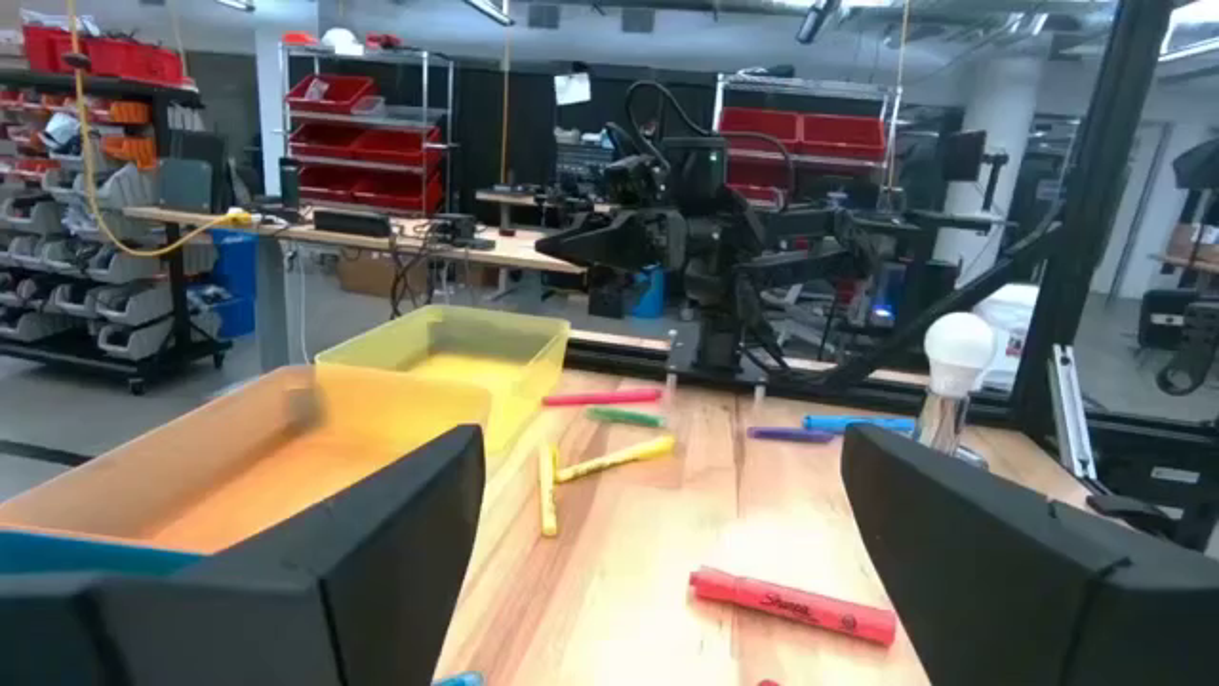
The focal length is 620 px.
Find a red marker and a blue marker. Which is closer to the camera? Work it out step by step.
Red marker: pixel (865, 622), depth: about 36.2 cm
Blue marker: pixel (819, 422), depth: about 65.7 cm
Comparison: 36.2 < 65.7
Closer: red marker
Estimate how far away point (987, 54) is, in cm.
441.6
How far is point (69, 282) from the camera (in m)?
2.680
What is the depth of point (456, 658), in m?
0.324
